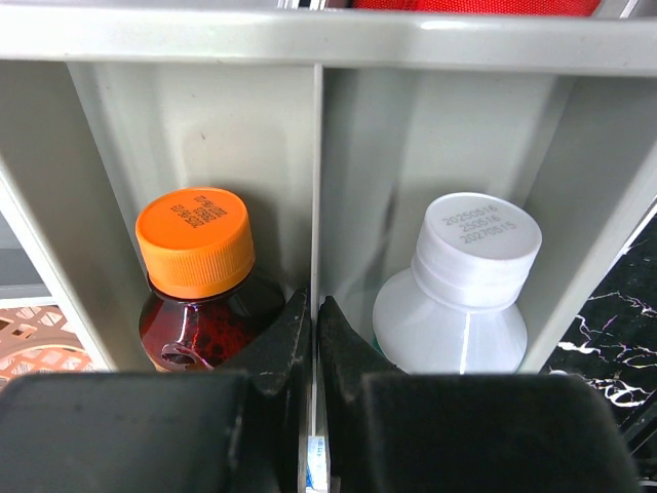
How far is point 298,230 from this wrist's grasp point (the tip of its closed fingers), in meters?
0.030

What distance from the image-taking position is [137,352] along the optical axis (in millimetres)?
177

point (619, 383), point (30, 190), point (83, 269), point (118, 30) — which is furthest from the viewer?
point (619, 383)

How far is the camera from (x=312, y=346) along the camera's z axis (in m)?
0.122

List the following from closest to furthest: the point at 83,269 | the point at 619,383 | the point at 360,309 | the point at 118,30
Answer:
1. the point at 118,30
2. the point at 83,269
3. the point at 360,309
4. the point at 619,383

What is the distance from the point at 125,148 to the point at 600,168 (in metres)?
0.152

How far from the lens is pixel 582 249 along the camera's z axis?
0.410 feet

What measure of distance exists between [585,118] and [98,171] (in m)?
0.161

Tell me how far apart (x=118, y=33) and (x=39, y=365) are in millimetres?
416

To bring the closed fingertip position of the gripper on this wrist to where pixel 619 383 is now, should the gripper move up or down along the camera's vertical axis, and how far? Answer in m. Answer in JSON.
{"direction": "down", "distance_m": 0.101}

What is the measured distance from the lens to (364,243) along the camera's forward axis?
0.166m

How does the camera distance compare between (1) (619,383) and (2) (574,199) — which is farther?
(1) (619,383)

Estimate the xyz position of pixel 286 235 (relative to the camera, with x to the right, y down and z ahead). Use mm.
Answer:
(-14, -5, 163)

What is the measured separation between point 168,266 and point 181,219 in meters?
0.016

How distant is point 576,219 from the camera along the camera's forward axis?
12.7cm

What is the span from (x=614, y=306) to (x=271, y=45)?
0.351 metres

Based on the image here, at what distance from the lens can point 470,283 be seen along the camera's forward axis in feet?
0.380

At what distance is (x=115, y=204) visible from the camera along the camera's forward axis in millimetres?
152

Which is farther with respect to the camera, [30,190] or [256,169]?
[256,169]

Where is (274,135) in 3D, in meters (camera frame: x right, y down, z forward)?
(-0.016, -0.038, 0.136)

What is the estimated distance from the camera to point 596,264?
0.405 feet

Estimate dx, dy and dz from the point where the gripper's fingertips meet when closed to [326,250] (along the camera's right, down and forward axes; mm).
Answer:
(4, -19, 18)

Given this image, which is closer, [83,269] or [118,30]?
[118,30]

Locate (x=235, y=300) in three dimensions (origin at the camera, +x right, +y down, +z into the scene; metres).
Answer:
(-0.028, 0.017, 0.131)

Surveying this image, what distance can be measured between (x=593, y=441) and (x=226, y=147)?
0.430 feet

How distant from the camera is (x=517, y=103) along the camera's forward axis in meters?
0.130

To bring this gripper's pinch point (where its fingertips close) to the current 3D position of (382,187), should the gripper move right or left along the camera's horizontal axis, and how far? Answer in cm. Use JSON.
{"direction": "right", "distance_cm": 2.5}
